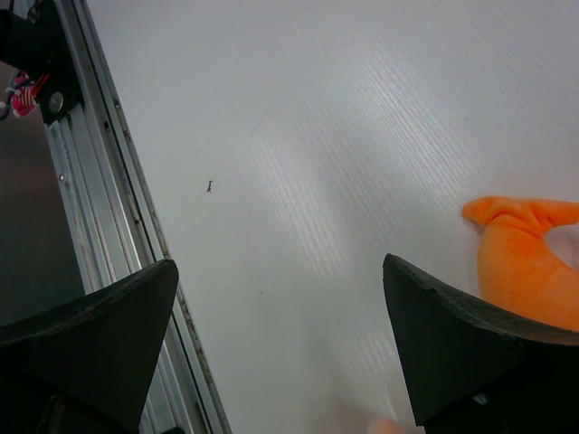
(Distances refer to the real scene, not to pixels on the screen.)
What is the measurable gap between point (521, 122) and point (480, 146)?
0.093 feet

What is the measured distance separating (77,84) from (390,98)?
40.3cm

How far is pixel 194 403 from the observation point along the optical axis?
32.7 cm

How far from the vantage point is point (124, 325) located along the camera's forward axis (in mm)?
103

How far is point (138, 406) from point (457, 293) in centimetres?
10.3

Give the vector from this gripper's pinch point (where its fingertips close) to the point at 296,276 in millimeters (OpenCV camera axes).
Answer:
(9, 27, 144)

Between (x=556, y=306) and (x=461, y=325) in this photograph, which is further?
(x=556, y=306)

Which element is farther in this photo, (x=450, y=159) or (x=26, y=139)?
(x=26, y=139)

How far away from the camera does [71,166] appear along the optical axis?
17.60 inches

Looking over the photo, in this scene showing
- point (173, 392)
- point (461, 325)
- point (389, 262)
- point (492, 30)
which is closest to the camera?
point (461, 325)

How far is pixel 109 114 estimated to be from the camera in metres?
0.438

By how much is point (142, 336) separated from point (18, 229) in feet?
1.602

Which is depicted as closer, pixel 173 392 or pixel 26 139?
pixel 173 392

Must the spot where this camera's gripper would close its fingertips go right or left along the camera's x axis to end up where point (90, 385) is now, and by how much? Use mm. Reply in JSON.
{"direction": "left", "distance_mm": 44}

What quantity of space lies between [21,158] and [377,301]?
527mm

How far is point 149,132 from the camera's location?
1.290ft

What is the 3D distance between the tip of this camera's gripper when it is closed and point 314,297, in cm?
14.3

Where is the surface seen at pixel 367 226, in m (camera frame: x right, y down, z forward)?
(0.058, 0.005, 0.272)

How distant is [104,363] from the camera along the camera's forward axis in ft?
0.303

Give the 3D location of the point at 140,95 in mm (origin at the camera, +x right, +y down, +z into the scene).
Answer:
(-173, -143, 408)

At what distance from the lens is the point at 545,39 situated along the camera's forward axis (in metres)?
0.236

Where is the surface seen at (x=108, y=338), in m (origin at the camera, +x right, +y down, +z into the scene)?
(-0.049, 0.032, 0.094)

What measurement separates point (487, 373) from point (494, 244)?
16.0cm

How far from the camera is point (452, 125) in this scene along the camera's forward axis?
25.4 cm

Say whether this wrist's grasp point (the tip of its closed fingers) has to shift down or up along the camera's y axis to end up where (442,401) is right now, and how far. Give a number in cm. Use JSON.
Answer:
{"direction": "down", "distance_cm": 2.7}

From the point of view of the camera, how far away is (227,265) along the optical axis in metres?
0.324

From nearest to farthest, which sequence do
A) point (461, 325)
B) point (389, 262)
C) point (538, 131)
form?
point (461, 325) < point (389, 262) < point (538, 131)
